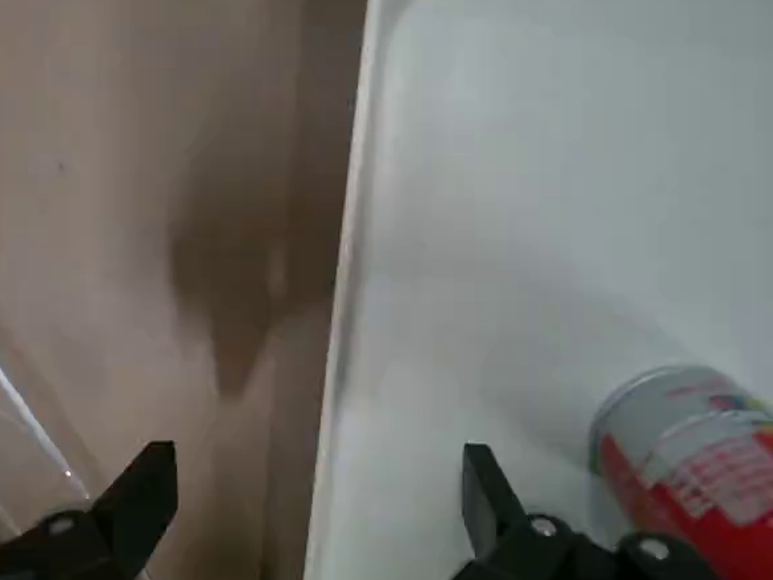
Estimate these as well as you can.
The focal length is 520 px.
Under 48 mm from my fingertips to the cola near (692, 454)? Nope.
